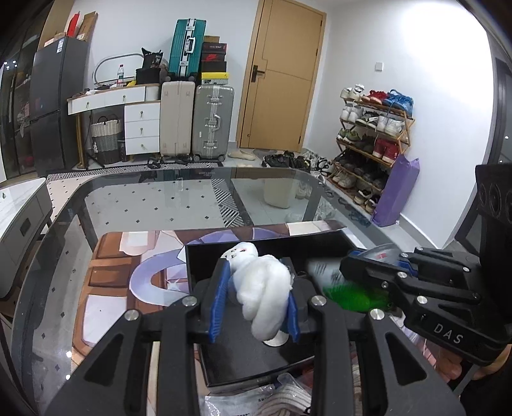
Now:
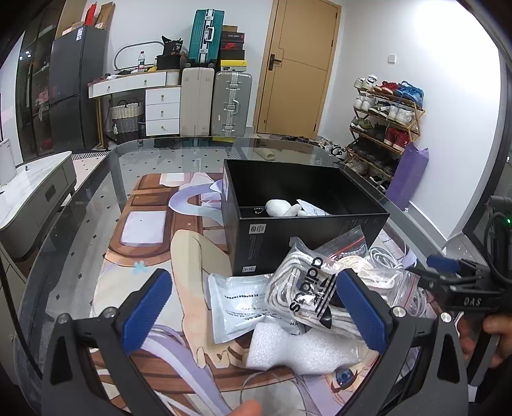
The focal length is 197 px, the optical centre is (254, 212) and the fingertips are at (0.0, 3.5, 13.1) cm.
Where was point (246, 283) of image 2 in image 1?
[227, 401]
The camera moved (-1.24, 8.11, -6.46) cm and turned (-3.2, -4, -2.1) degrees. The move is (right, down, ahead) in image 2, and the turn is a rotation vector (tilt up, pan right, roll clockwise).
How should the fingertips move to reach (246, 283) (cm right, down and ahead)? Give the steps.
Same point in image 1: (227, 401)
Lens distortion: too large to triangulate
Depth by eye ~ 17.6 cm
Right of the camera ~ -0.8 cm
Down from the camera ~ 6.6 cm
From the fingertips = (right, down, depth) - fingertips = (-0.8, 6.6, 17.6) - (0.0, 3.5, 13.1) = (-0.8, 3.1, 4.5) cm
Between the fingers? no
